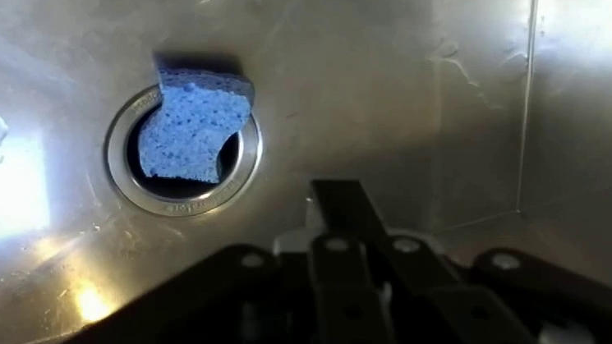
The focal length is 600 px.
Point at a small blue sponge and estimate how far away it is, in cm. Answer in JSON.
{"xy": [208, 97], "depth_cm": 41.7}
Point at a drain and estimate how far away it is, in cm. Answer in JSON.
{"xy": [175, 198], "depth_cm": 48.1}
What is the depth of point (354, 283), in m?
0.108
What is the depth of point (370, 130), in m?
0.482
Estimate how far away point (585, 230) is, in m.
0.486
